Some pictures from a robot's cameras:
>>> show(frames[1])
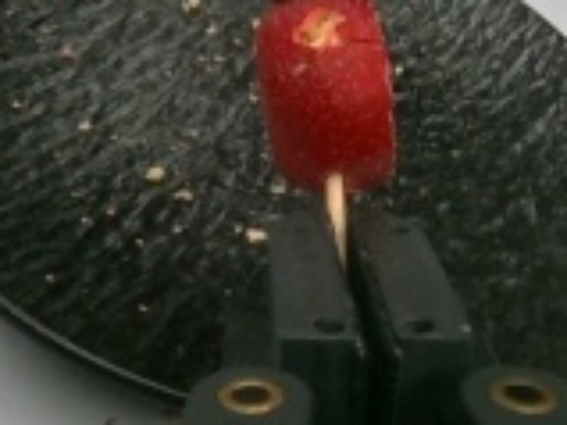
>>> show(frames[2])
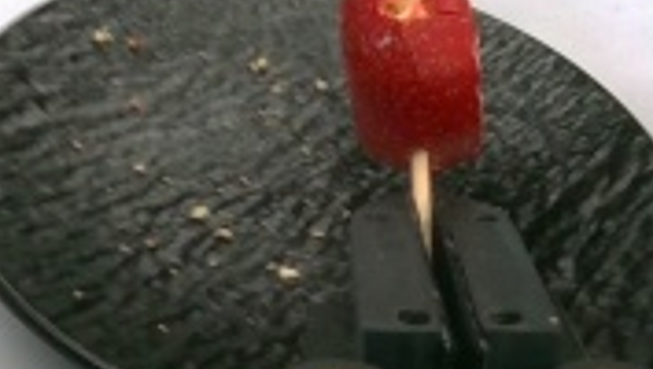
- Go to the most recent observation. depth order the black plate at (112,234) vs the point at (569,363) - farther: The black plate at (112,234).
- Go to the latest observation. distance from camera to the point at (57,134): 218 mm.
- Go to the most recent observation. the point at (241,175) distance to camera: 228 mm.
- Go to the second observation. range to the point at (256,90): 261 mm.
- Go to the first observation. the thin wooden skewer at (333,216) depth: 110 mm.
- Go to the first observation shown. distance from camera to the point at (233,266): 177 mm.
